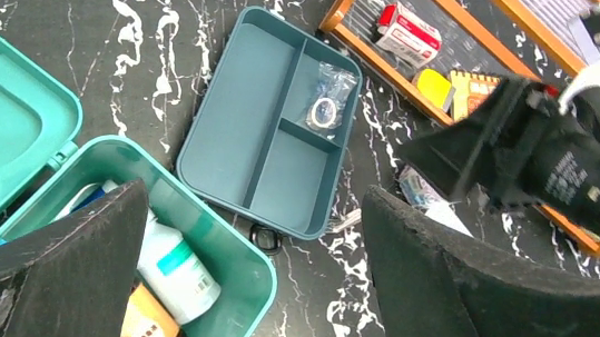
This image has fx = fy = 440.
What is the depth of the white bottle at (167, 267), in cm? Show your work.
Real size ≈ 4.2 cm
Edge pixels: (147, 283), (192, 250)
Size in the image = √((192 − 147)² + (283 − 250)²) = 56 px
Depth = focal length × real size / size in the image = 440 × 4.2 / 56 = 33.0 cm
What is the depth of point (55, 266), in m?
0.084
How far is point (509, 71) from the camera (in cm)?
62.0
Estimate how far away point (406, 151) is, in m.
0.365
